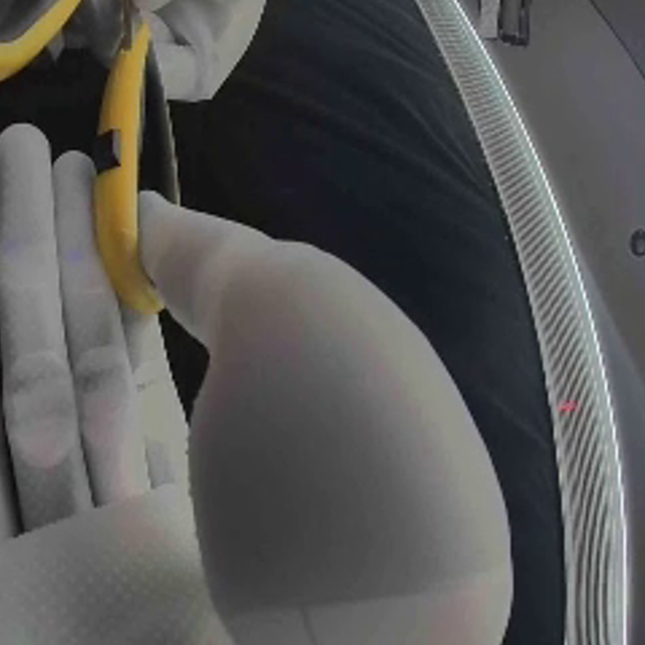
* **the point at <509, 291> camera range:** 148.0 cm
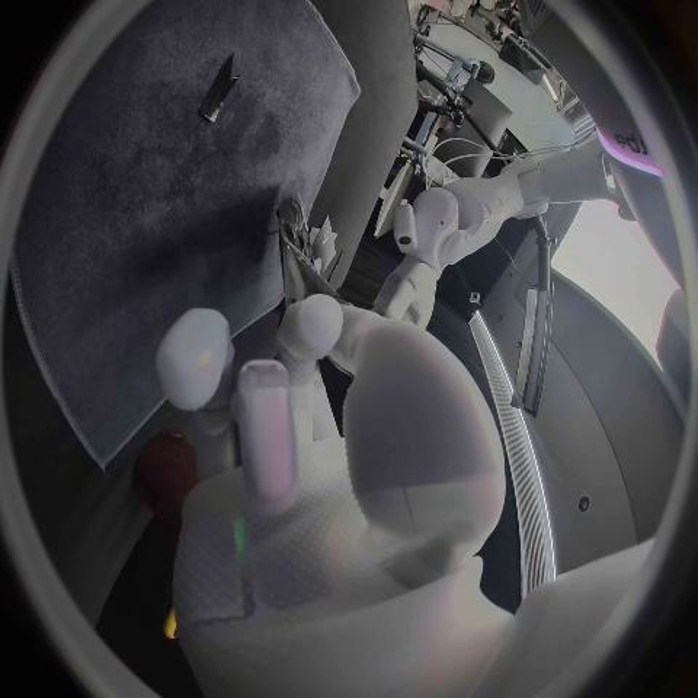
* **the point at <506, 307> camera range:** 204.8 cm
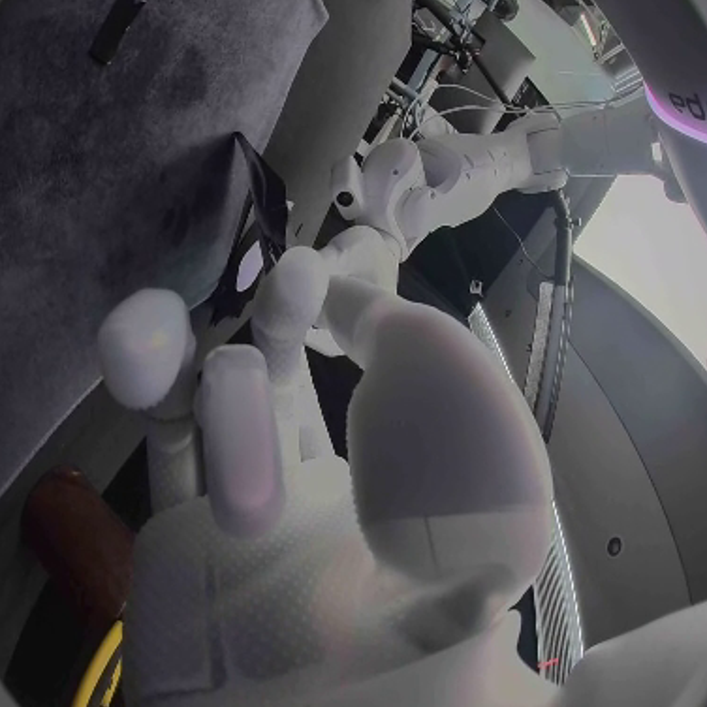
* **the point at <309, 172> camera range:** 40.1 cm
